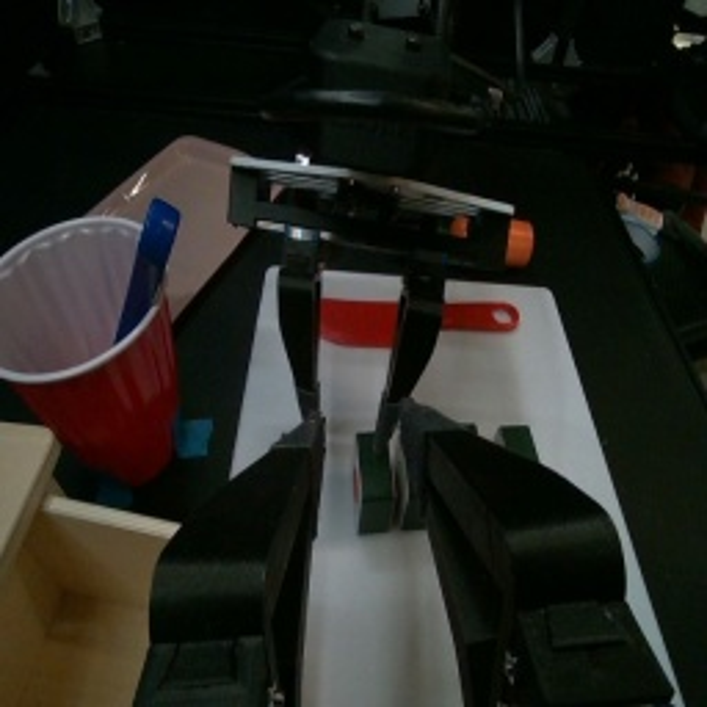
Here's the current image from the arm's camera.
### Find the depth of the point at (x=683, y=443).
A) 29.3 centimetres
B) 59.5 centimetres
A)

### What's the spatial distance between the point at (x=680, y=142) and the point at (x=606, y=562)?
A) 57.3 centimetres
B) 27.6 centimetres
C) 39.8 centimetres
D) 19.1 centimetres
A)

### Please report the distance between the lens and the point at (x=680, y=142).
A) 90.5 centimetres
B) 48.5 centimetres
B)

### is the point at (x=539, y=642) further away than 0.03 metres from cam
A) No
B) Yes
B)

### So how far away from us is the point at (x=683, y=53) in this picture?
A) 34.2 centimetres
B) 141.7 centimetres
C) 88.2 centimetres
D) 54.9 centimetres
D)

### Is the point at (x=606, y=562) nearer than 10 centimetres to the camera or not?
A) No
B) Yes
B)

